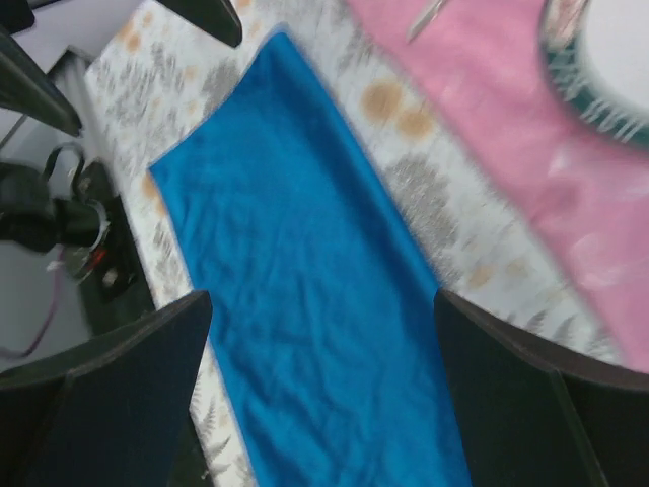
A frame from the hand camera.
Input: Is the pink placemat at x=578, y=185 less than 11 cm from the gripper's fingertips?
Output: No.
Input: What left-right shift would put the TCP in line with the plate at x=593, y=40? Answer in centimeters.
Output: Right by 19.2 cm.
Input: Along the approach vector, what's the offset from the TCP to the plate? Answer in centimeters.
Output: 21.3 cm.
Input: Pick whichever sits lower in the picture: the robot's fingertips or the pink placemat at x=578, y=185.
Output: The robot's fingertips.
